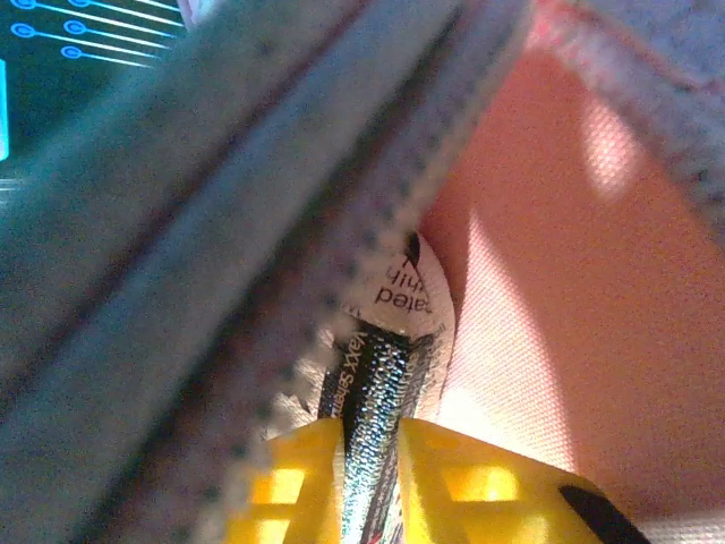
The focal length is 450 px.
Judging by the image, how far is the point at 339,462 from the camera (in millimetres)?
80

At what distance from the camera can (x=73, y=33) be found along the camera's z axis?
42.2 cm

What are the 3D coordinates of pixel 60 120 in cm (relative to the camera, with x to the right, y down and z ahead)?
(-37.9, -19.4, 54.7)

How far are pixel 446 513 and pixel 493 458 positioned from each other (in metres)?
0.018

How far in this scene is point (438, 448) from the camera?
0.249 feet

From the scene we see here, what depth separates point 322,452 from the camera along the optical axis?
7.4 cm

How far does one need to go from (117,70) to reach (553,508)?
582mm

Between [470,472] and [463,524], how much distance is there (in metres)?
0.015

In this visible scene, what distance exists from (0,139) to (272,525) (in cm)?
69.9

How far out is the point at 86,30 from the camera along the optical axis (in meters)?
0.423

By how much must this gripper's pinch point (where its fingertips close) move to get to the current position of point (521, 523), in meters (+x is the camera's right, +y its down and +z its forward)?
(0.019, -0.002, -0.035)

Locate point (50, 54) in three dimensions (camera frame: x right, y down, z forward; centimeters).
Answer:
(-31.6, -22.3, 44.2)

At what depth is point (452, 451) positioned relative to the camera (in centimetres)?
7.4

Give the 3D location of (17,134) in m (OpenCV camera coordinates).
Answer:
(-0.437, -0.179, 0.553)

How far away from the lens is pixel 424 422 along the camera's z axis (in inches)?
3.37

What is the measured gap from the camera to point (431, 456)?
0.073 metres

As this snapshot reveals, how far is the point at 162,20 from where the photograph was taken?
0.433m

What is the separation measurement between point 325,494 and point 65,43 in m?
0.535

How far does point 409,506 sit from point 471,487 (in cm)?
1.1
